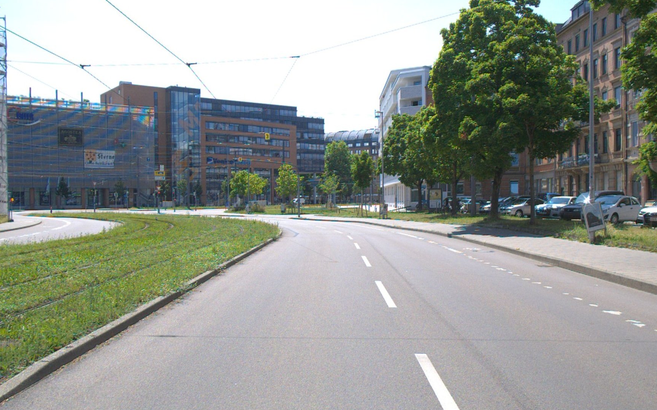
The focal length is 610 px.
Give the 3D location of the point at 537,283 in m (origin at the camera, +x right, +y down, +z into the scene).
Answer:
(4.21, 1.51, 12.24)

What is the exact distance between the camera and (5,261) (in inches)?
613

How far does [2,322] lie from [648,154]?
4793 centimetres

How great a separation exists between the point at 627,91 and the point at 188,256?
38.0 feet

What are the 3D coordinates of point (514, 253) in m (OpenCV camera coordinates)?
(6.17, 1.53, 20.13)

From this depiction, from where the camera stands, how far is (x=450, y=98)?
3264 centimetres

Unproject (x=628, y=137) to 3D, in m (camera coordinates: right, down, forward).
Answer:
(25.72, -5.51, 51.94)

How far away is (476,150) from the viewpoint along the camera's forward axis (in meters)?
34.3

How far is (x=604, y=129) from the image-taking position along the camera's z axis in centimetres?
5630

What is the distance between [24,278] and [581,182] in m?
59.2

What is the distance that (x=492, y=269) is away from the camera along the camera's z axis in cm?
1521

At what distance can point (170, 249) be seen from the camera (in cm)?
1872

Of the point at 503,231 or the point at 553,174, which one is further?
the point at 553,174

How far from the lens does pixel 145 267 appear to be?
1378 cm

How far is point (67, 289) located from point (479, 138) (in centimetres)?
2228

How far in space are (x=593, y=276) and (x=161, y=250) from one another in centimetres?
1198

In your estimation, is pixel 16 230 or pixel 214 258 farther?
pixel 16 230

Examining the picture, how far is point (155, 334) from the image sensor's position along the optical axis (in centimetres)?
718

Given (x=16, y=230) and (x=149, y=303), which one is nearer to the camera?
(x=149, y=303)

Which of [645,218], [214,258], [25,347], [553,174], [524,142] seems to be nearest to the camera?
[25,347]

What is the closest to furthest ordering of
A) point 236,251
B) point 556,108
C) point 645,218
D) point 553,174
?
point 236,251 → point 645,218 → point 556,108 → point 553,174

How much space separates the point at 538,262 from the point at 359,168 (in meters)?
42.3

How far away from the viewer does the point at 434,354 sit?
6433 millimetres
